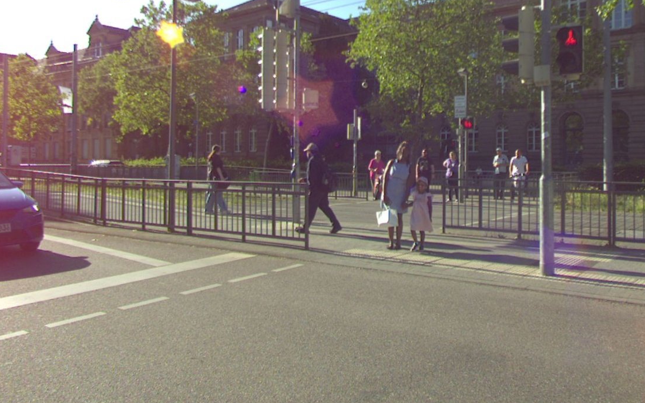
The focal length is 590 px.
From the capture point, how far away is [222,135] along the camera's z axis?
199 feet

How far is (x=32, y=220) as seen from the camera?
9.64 m

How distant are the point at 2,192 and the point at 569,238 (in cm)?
963

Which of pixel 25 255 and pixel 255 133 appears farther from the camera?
pixel 255 133

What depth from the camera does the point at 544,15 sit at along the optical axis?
658 centimetres

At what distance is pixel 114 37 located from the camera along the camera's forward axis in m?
76.5

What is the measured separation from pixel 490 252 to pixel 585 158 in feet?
174

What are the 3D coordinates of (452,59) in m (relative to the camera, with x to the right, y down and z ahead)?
(7.96, -8.42, 34.92)

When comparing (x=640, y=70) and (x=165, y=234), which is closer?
(x=165, y=234)

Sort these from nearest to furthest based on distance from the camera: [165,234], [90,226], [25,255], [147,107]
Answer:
[25,255] < [165,234] < [90,226] < [147,107]

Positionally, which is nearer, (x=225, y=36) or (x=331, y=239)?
(x=331, y=239)

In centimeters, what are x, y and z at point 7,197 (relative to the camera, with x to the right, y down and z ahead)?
(-497, -8, 963)

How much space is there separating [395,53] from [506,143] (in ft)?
105

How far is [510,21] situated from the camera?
266 inches

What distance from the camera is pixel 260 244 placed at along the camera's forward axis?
9875 mm

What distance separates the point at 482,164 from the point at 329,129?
16236mm

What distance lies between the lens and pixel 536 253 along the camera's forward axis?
8507mm

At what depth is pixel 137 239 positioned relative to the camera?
1094cm

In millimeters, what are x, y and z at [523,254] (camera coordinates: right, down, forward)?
(2916, 736, 8416)

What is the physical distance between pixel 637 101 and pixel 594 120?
11.4 ft

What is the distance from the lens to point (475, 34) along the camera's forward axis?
3113cm

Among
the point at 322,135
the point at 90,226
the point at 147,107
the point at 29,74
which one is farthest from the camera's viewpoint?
the point at 322,135

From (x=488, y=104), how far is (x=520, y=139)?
22.9 meters
